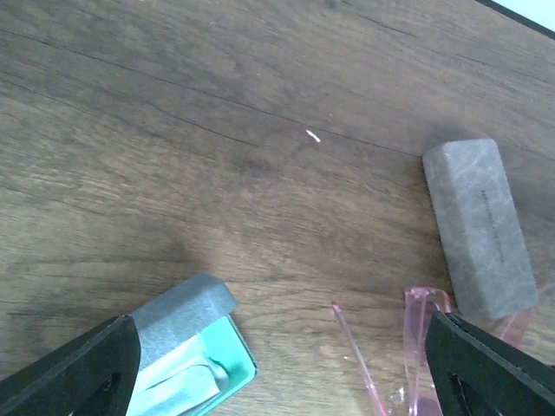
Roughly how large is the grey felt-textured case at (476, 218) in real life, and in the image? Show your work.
Physical size ≈ 15.9 cm
Edges: (457, 141), (502, 316)
Size in pixels = √((502 - 457)² + (316 - 141)²) = 181 px
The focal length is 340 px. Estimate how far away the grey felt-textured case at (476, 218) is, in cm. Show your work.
Depth = focal length × physical size / size in pixels = 340 × 15.9 / 181 = 29.9 cm
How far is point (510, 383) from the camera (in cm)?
6.2
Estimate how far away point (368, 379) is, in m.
0.279
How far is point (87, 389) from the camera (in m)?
0.071
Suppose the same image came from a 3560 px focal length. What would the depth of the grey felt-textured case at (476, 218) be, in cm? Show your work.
Depth = focal length × physical size / size in pixels = 3560 × 15.9 / 181 = 312.7 cm
